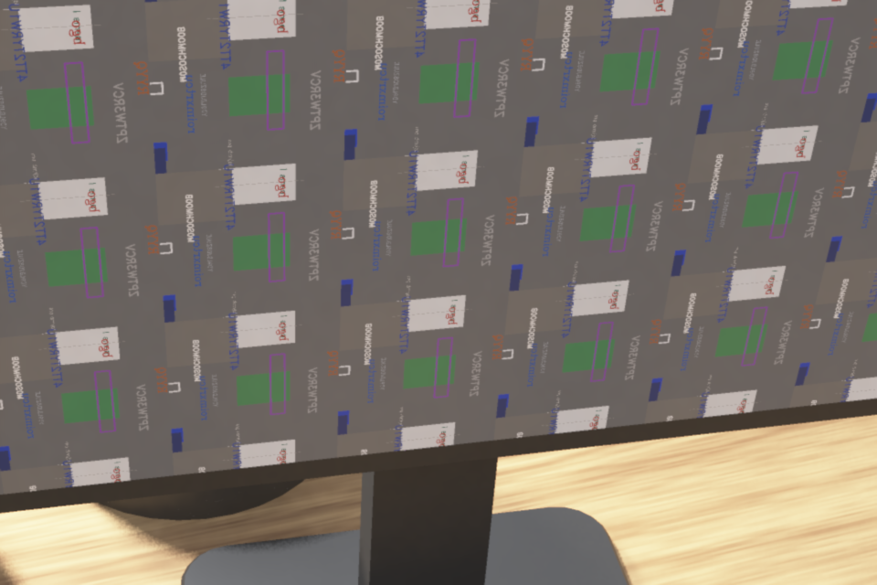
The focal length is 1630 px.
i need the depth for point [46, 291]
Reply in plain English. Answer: I'd say 0.591 m.
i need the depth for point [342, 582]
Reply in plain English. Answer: I'd say 0.801 m.
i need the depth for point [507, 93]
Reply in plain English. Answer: I'd say 0.582 m.
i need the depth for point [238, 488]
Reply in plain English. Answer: I'd say 0.838 m.
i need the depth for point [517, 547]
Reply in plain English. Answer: I'd say 0.826 m.
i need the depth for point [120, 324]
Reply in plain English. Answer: I'd say 0.608 m.
